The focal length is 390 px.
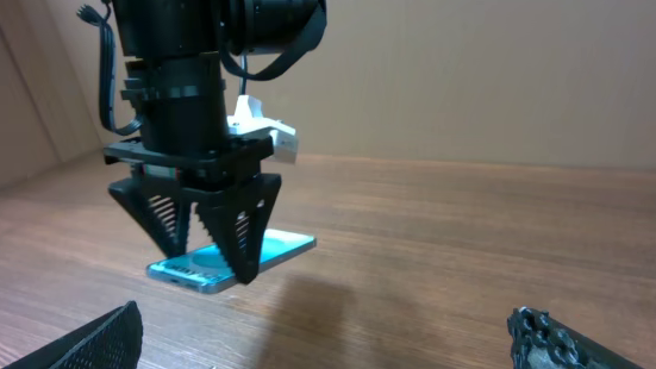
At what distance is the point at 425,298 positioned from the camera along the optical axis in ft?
1.160

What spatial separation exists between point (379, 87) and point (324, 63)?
0.100 m

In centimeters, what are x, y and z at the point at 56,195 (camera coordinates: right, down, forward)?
(-50.9, 2.1, 71.7)

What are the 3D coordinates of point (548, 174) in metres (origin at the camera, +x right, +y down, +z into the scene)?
(0.306, -0.014, 0.533)

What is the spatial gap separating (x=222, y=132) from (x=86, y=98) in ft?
2.946

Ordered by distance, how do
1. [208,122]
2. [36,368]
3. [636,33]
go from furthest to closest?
[636,33], [208,122], [36,368]

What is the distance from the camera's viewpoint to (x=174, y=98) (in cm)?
21.8

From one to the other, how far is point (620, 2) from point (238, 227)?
505mm

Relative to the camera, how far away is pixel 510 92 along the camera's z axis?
536 millimetres

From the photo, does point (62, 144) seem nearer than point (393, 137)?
No

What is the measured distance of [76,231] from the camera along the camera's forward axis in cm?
57.4

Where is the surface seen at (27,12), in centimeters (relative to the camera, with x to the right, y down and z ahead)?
(-65.1, -37.4, 83.1)

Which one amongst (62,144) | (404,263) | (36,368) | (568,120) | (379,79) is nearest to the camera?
(36,368)

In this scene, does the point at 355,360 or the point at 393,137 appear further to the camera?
the point at 393,137

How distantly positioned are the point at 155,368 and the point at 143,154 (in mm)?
197

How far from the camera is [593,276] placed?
1.142 feet

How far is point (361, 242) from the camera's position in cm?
44.9

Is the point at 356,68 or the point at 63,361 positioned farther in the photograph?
the point at 356,68

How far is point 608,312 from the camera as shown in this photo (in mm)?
310

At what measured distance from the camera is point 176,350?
0.337 metres

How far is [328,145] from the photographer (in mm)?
704

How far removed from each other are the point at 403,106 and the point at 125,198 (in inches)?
17.82

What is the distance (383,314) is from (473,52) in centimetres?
38.6
